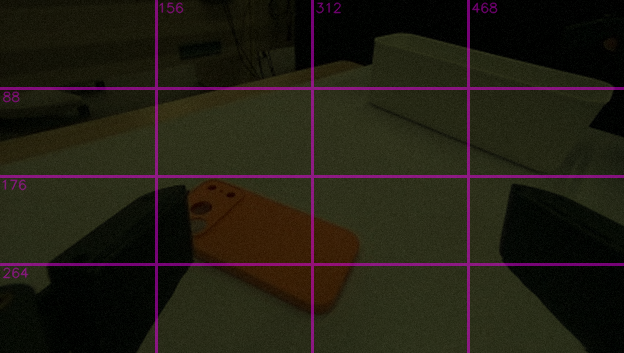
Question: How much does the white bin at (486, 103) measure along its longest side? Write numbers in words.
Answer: two hundred fifty-eight millimetres

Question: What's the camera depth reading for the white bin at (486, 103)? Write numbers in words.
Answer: three hundred seventy-four millimetres

